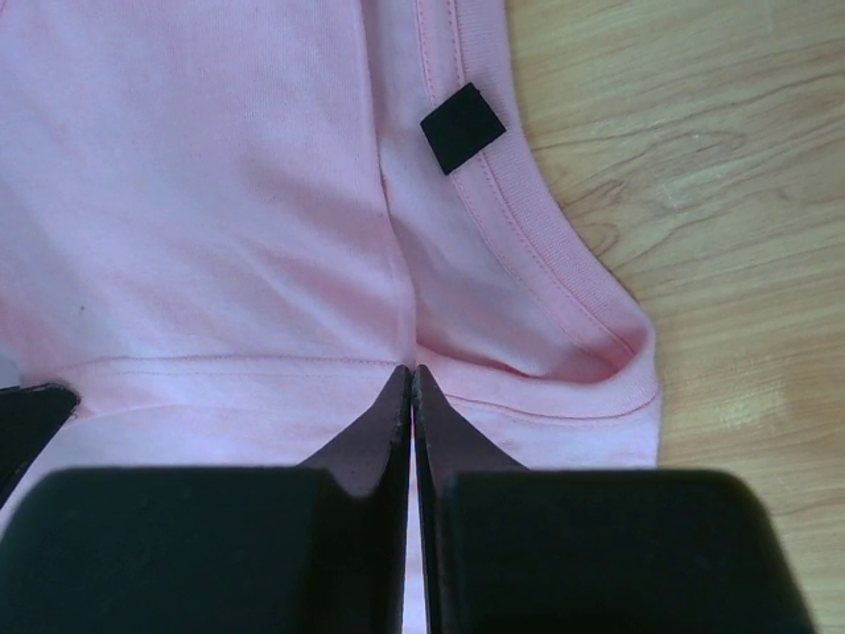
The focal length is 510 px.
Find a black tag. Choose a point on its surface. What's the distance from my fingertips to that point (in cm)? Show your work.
Where the fingertips would meet: at (412, 384), depth: about 14.9 cm
Black tag: at (462, 128), depth: about 13.7 cm
Forward = object depth - fingertip depth = 13.7 - 14.9 = -1.2 cm
Right of the fingertips: about 1.3 cm
Down from the fingertips: about -7.0 cm
Total distance = sqrt(forward^2 + right^2 + down^2) = sqrt((-1.2)^2 + 1.3^2 + (-7.0)^2) = 7.2 cm
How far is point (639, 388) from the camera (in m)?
0.159
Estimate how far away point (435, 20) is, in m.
0.131
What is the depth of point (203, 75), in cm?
14.5
